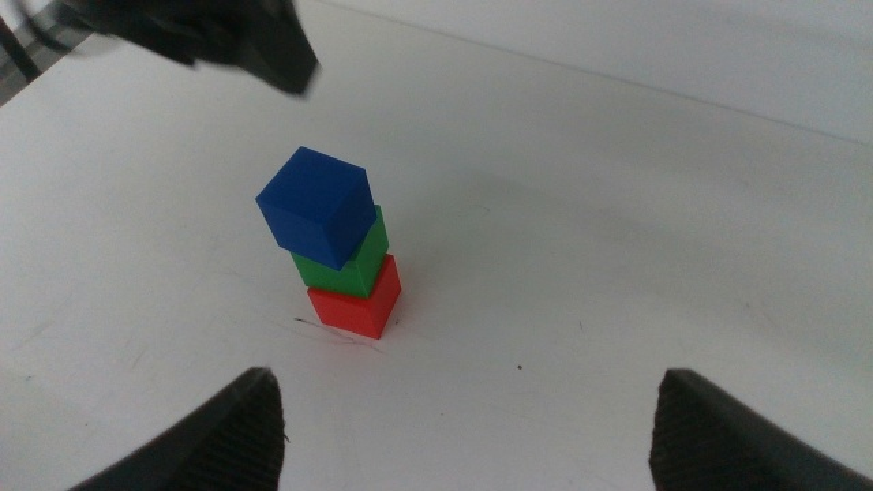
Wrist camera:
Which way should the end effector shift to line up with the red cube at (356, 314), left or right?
Left.
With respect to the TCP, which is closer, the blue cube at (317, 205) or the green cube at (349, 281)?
The blue cube.
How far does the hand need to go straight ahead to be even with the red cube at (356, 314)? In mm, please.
Roughly 310 millimeters.
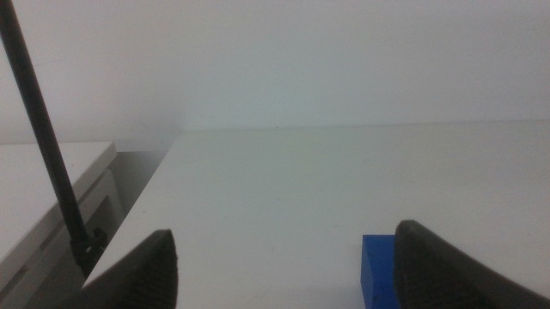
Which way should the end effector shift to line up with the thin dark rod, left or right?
Left.
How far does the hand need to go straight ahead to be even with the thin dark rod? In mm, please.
Roughly 289 millimeters.
